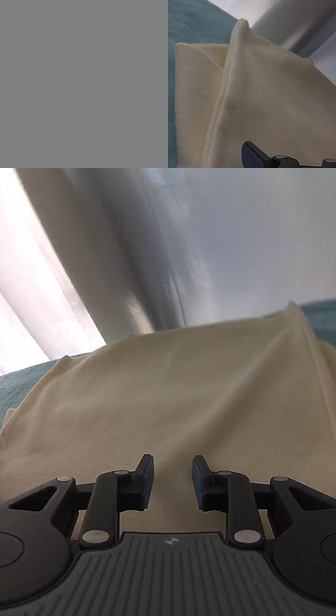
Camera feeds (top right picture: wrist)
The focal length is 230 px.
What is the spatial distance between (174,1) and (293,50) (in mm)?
259

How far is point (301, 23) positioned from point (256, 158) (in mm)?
338

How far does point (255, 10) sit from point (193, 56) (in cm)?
23.3

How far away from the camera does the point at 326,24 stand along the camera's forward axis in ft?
1.391

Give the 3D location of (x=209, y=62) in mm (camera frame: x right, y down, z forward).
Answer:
(-41, -21, 222)

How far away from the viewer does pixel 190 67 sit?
0.701ft

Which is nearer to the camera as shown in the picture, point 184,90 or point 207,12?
point 184,90

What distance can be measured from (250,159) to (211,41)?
0.621 feet

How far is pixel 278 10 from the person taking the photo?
38.1cm

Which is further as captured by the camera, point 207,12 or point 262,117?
point 207,12

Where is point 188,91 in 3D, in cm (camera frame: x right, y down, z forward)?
(-5.5, 0.7, 19.7)

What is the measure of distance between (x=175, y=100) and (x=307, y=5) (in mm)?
289

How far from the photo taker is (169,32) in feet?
0.818

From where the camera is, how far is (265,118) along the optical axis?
210 millimetres

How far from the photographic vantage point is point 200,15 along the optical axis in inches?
11.87

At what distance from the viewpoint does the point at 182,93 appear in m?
0.195

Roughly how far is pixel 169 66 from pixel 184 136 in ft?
0.262

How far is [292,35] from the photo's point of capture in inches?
16.85

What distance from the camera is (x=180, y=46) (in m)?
0.231

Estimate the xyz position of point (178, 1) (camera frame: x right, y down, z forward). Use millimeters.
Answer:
(-96, -115, 292)
